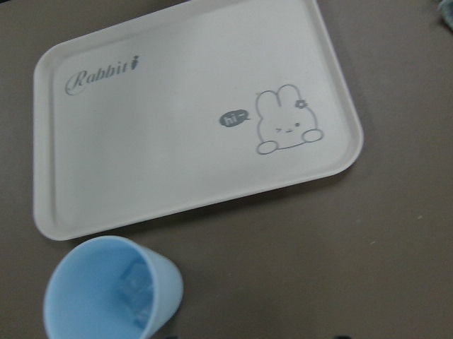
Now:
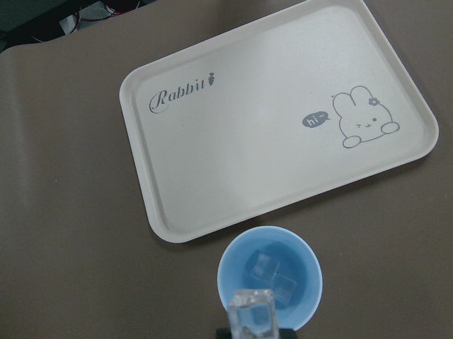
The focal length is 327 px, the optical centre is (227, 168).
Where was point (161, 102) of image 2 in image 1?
[79, 84]
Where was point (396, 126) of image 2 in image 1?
[319, 134]
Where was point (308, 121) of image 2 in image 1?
[226, 119]
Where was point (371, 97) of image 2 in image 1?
[299, 98]
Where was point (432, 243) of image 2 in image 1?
[335, 275]
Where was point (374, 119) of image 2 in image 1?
[297, 124]
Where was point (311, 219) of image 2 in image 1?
[207, 230]
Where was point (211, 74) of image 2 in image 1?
[136, 57]
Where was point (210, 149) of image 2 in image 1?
[117, 140]
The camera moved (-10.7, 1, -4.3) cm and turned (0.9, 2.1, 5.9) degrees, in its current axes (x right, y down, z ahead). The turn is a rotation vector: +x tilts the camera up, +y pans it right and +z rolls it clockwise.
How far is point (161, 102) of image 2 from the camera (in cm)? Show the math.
Same point in image 1: (79, 84)
Lens distortion: small
Corrected for the turn = (79, 84) rotated by (-0.9, -2.1, -5.9) degrees = (57, 104)
Shift in x = 57 − 161 = -104 px
Pixels from centre = 57 − 227 = -170 px
Depth = (focal length × move right − pixels from centre × move ahead) ÷ shift = (327 × (-10.7) − (-170) × (-4.3)) ÷ (-104) = (-3498.9 − 731) ÷ (-104) = -4229.9 ÷ (-104) = 40.7 cm
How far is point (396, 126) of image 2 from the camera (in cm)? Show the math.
Same point in image 1: (319, 134)
Lens distortion: small
Corrected for the turn = (319, 134) rotated by (-0.9, -2.1, -5.9) degrees = (302, 131)
Shift in x = 302 − 396 = -94 px
Pixels from centre = 302 − 227 = 75 px
Depth = (focal length × move right − pixels from centre × move ahead) ÷ shift = (327 × (-10.7) − 75 × (-4.3)) ÷ (-94) = (-3498.9 − (-322.5)) ÷ (-94) = -3176.4 ÷ (-94) = 33.8 cm
